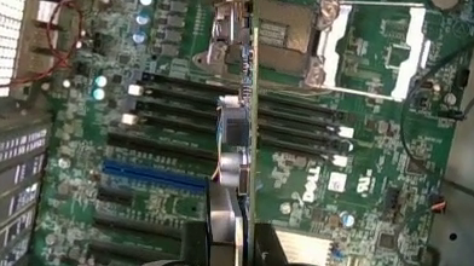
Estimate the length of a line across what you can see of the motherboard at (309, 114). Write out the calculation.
Actual span: about 28.8 cm
Endpoints: (51, 79), (453, 134)
Span in the image = sqrt((453 - 51)^2 + (134 - 79)^2) = 406 px
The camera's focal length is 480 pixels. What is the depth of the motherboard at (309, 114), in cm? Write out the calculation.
Distance from the camera = focal length * actual span / span in the image = 480 * 28.8 / 406 = 34.0 cm
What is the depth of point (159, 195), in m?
0.346
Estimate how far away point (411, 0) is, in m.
0.330
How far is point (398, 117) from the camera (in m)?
0.334
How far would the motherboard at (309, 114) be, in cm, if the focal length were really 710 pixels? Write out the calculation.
Distance from the camera = focal length * actual span / span in the image = 710 * 28.8 / 406 = 50.4 cm
